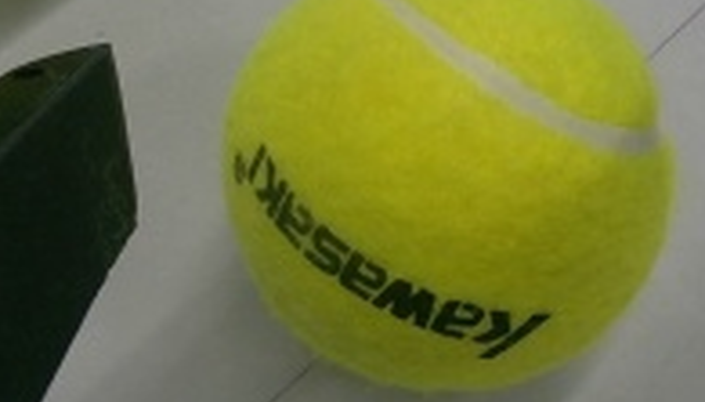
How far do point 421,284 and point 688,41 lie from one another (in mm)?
111

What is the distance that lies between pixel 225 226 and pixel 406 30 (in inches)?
2.69

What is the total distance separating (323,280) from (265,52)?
3.2 cm

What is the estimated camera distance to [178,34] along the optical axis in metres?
0.16

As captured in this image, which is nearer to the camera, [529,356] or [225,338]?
[529,356]

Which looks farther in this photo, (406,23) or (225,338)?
(225,338)

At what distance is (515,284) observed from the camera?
93 mm

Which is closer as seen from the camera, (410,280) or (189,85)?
(410,280)

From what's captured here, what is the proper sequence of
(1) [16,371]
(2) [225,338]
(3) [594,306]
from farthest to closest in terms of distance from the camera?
(2) [225,338], (3) [594,306], (1) [16,371]

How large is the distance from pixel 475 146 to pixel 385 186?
0.01 m

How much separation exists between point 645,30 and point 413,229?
10.6 centimetres

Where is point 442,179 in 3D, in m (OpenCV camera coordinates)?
(0.010, -0.003, 0.090)

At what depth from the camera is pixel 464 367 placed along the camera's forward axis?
0.10 metres

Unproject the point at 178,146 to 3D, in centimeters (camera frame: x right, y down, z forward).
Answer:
(-3.3, -1.1, 15.4)

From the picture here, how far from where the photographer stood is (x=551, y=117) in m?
0.09

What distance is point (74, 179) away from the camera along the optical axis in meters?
0.09

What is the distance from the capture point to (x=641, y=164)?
9.8 centimetres

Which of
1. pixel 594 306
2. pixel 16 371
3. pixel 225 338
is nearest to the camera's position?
pixel 16 371

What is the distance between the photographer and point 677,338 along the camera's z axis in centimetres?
15.0

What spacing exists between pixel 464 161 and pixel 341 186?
0.01m

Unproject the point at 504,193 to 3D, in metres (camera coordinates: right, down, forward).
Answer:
(0.018, -0.001, 0.090)

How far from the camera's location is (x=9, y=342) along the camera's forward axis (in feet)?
0.25

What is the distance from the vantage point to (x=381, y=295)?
9.6 cm
